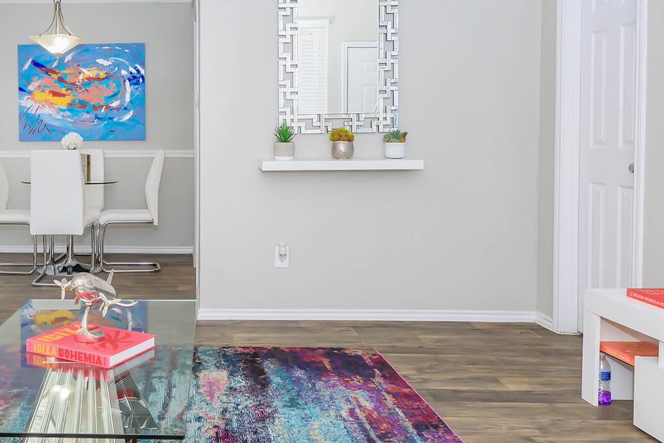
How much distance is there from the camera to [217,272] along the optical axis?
4.46 m

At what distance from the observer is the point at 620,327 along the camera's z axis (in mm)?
3369

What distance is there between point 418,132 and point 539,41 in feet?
2.79

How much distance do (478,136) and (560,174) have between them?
1.63 feet

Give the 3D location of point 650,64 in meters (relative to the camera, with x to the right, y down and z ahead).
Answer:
(1.34, -0.69, 3.59)

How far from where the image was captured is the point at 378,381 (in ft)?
11.3

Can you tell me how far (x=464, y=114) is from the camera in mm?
4587

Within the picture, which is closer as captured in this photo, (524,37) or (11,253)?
(524,37)

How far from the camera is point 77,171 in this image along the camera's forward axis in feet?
17.6

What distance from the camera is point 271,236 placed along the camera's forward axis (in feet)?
14.7

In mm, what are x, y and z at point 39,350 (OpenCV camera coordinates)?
(-898, 400, 2238)

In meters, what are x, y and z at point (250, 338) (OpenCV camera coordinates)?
(-0.45, 0.62, 4.10)

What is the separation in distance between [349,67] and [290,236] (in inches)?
41.0

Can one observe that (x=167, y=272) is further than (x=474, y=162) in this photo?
Yes

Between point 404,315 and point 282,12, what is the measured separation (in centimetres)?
191

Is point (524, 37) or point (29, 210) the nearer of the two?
point (524, 37)

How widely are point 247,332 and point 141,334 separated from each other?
71.0 inches

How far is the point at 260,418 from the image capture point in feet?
9.61

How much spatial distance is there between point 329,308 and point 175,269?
2102 millimetres

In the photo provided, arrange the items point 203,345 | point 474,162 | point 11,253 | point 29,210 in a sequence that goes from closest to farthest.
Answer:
point 203,345 < point 474,162 < point 29,210 < point 11,253

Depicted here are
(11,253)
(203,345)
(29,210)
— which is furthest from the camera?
(11,253)

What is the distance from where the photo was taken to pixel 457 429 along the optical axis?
299 centimetres

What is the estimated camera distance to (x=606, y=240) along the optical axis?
4.15 m
